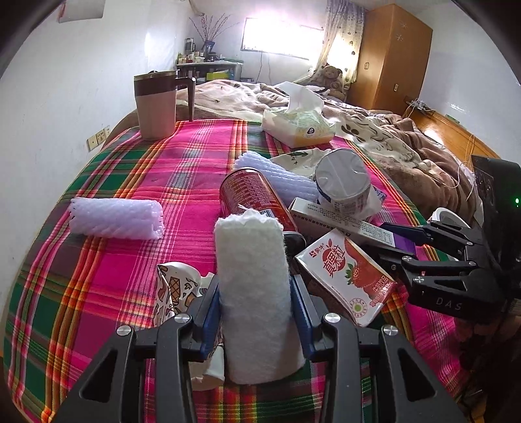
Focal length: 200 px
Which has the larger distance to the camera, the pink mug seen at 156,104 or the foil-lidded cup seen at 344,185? pink mug
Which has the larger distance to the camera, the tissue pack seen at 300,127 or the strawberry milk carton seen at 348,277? tissue pack
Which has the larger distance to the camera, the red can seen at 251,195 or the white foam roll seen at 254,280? red can
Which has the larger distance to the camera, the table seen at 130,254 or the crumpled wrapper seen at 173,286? table
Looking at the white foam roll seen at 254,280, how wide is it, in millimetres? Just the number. 37
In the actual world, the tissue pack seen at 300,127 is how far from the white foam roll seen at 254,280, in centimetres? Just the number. 30.4
